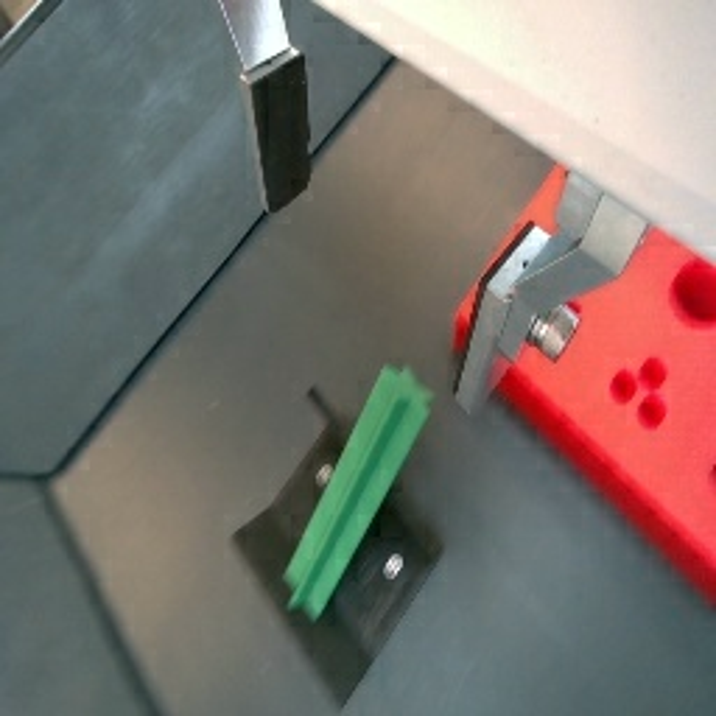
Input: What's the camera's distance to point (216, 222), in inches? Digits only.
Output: 16.6
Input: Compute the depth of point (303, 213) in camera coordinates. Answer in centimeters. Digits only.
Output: 43.4
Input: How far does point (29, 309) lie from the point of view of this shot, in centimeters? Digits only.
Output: 37.9
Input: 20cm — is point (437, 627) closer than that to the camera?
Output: no
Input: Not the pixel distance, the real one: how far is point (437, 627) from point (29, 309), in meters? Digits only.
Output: 0.396
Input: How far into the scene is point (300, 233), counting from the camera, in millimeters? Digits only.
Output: 429
